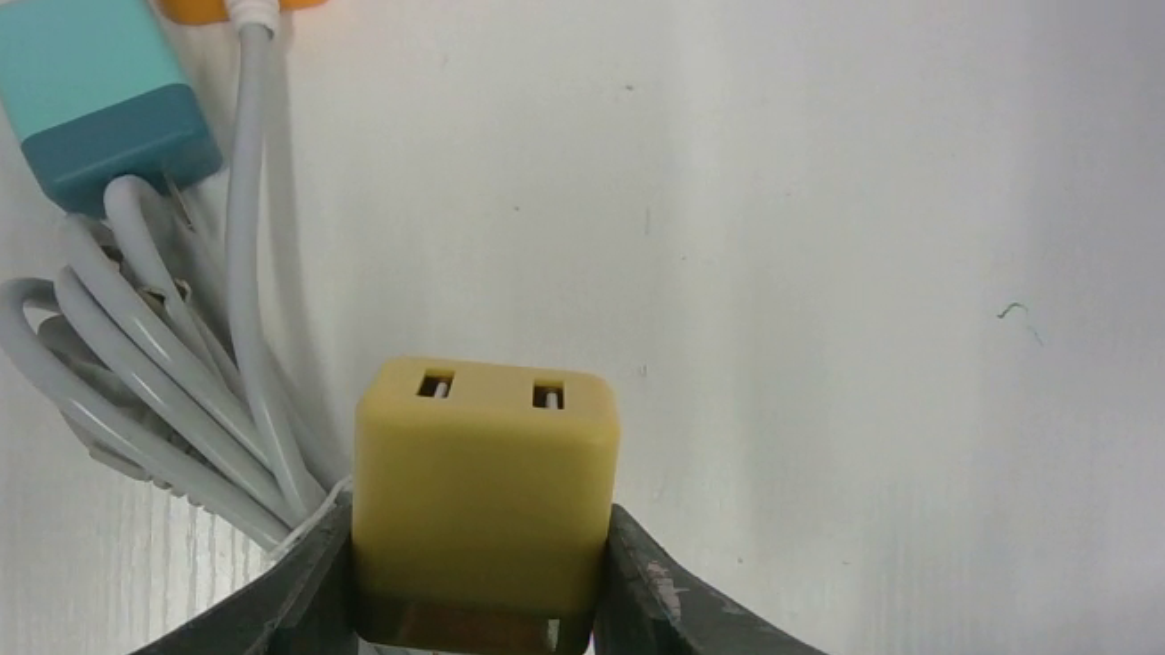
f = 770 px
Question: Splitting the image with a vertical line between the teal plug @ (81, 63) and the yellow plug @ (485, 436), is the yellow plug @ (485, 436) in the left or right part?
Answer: right

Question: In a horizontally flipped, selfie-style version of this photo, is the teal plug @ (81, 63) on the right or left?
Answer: right

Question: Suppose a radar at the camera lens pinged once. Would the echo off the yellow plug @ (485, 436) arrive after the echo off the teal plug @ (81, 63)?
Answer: no

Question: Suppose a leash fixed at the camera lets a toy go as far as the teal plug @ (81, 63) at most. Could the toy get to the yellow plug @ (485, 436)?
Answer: yes

